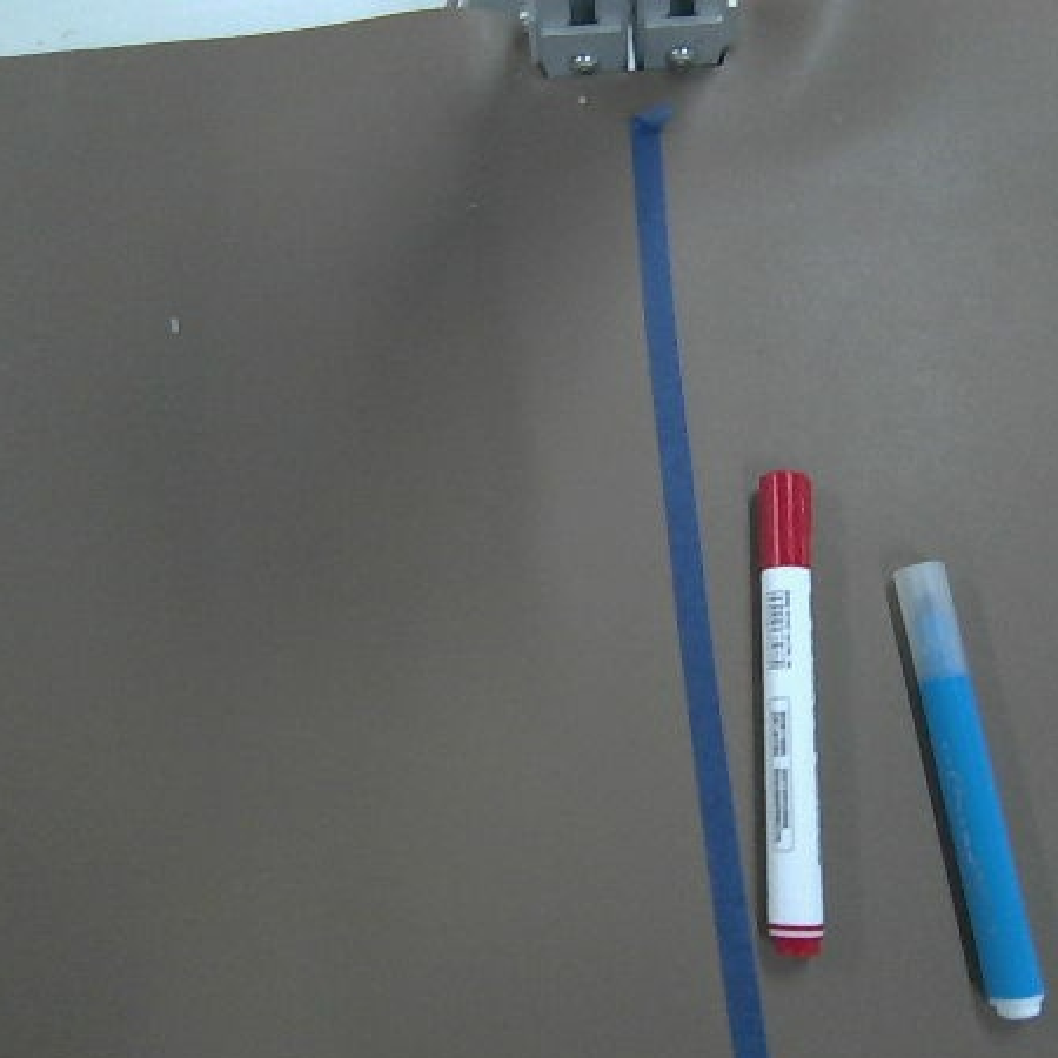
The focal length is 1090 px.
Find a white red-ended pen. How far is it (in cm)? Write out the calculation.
Pixel: (786, 511)
Opposite edges: (781, 471), (796, 955)
Size in the image = √((796 − 781)² + (955 − 471)²) = 484 px
Actual size ≈ 14.2 cm
Depth = focal length × actual size ÷ size in the image = 1090 × 14.2 ÷ 484 = 32.0 cm
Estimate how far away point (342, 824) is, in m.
0.33
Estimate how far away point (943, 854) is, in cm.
32.3
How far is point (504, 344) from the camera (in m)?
0.36
